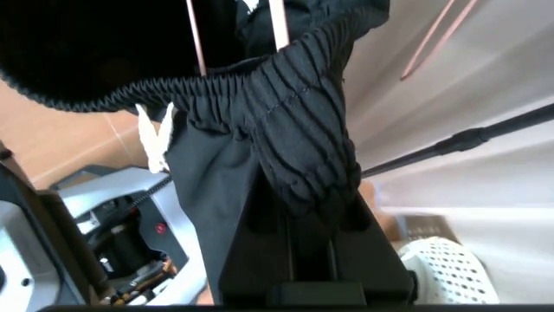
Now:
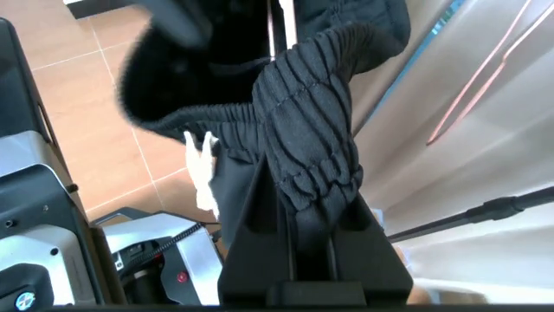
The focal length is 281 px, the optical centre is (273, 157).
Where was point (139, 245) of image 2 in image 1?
[112, 202]
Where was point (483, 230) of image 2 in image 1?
[450, 160]
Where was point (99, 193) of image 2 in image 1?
[59, 152]
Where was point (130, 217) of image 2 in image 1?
[97, 174]
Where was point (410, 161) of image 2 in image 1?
[384, 96]
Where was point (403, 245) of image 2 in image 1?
[376, 179]
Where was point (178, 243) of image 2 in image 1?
[153, 196]
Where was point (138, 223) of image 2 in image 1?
[107, 179]
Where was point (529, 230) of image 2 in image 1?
[491, 156]
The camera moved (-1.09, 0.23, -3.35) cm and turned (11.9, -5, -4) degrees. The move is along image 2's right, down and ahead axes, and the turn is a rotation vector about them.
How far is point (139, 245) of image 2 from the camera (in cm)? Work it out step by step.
In image 1: (112, 202)
Lens distortion: small
Corrected for the turn = (112, 202) rotated by (-11.9, 5, 4) degrees = (131, 250)
Parallax in x = 131 - 139 = -8 px, too small to triangulate
Estimated depth: about 91.7 cm
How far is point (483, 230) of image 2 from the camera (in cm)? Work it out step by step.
In image 1: (450, 160)
Lens distortion: small
Corrected for the turn = (450, 160) rotated by (-11.9, 5, 4) degrees = (490, 236)
Parallax in x = 490 - 483 = 7 px, too small to triangulate
Estimated depth: about 81.2 cm
